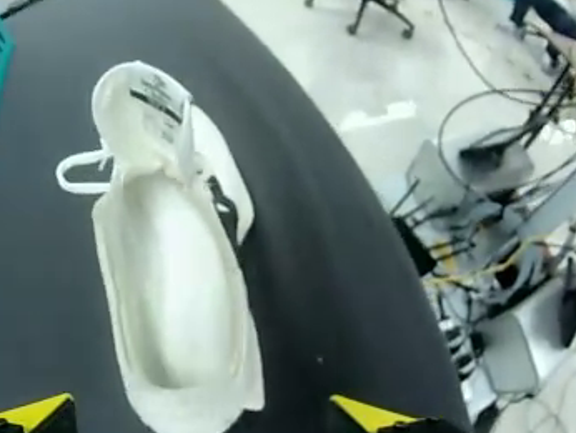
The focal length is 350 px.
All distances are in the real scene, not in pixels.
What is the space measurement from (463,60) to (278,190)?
7.257ft

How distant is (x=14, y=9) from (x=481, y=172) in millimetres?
3023

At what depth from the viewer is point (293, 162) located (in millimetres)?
340

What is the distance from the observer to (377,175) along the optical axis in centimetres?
132.6

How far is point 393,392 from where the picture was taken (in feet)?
0.80

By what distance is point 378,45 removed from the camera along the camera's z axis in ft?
5.97

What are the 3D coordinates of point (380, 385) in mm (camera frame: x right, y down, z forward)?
(78, 126, 246)

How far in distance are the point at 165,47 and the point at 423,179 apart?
33.05 inches

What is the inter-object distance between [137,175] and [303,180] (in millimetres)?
164

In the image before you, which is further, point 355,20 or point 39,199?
point 355,20

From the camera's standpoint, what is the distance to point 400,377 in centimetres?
25.1

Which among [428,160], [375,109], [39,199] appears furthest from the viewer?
[375,109]

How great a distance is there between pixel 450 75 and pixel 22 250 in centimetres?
212.7

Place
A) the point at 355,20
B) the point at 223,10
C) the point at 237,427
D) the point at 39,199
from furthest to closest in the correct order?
1. the point at 355,20
2. the point at 223,10
3. the point at 39,199
4. the point at 237,427

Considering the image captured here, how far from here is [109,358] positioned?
0.23 m

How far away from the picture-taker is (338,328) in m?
0.27

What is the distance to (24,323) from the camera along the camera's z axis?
0.23 m

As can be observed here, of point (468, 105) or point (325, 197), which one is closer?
point (325, 197)

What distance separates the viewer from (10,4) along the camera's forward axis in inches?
71.01

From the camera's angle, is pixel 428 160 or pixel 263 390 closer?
pixel 263 390

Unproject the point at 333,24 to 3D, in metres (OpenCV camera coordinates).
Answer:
(0.333, -1.153, 1.892)

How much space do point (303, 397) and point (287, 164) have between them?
20.9 cm

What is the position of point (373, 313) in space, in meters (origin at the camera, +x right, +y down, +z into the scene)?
(0.072, 0.076, 0.274)
